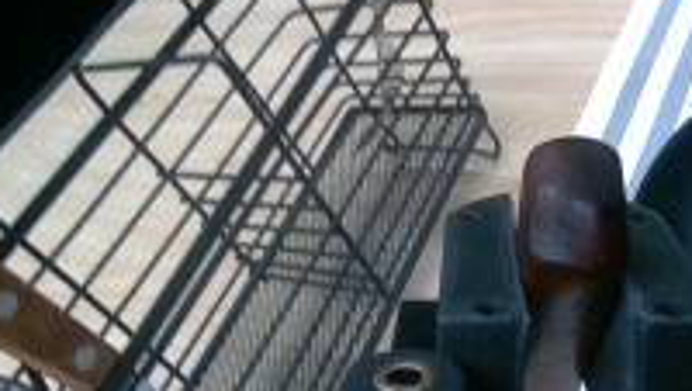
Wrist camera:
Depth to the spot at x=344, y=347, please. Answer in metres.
0.321m or so.

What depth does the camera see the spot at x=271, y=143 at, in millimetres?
Depth: 239mm.

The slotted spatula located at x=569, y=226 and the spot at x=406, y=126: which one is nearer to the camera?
The slotted spatula located at x=569, y=226, I think.

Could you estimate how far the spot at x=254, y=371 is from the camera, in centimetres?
Its depth is about 34.0cm.

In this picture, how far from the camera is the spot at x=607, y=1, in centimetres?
About 41.1cm from the camera.

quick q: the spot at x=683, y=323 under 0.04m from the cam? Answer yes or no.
no

